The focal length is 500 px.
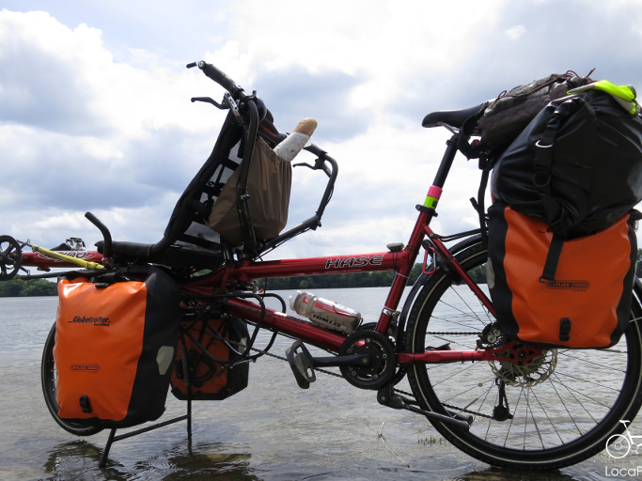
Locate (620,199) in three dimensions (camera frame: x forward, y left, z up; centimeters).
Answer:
(208, -126, 17)

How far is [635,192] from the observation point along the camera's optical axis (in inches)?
82.9

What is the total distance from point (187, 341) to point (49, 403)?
1.12 meters

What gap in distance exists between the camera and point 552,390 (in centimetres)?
390

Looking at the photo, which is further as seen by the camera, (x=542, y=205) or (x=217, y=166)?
(x=217, y=166)

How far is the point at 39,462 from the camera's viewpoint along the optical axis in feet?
9.53

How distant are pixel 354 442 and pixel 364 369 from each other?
0.55m

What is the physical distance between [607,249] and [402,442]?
5.23ft

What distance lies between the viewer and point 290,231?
3.38 meters

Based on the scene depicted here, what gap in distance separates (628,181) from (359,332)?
4.88ft

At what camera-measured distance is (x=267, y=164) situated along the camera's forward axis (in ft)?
9.64

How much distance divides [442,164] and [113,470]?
2.50 meters

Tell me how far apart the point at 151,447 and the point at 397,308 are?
1767mm

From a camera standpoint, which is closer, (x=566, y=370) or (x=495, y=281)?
(x=495, y=281)

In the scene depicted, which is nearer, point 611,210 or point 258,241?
point 611,210

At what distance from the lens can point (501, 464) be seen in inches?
101

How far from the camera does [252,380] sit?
5075mm

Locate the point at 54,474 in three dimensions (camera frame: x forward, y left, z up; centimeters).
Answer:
(272, 145, -128)

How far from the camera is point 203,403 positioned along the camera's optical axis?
4253 mm

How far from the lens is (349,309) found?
9.87 ft

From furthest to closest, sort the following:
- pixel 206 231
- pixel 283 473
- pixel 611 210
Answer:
1. pixel 206 231
2. pixel 283 473
3. pixel 611 210

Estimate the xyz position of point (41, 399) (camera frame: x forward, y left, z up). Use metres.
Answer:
(4.43, 2.48, -1.42)

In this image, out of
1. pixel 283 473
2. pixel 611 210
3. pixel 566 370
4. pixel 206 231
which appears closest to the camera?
pixel 611 210
